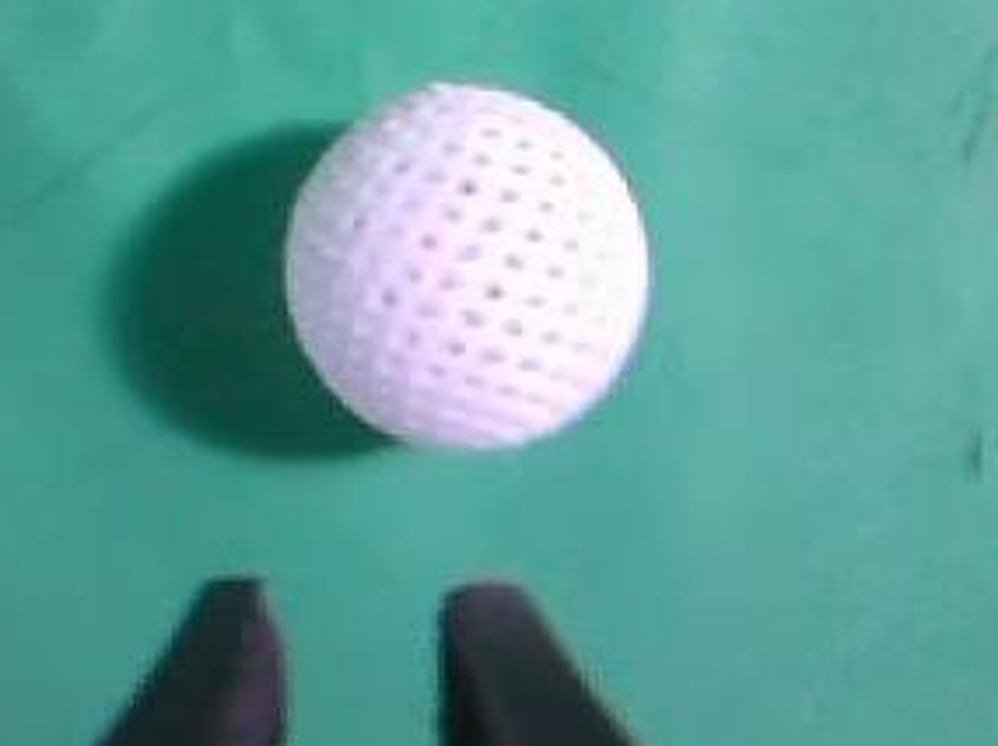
[request] Width of the ball at (467, 250) please.
1: 4.0 centimetres
2: 8.6 centimetres
3: 18.7 centimetres
[reply] 1
[request] Looking at this photo, what's the depth of the ball at (467, 250)?
1: 8.2 centimetres
2: 17.6 centimetres
3: 3.8 centimetres
[reply] 2
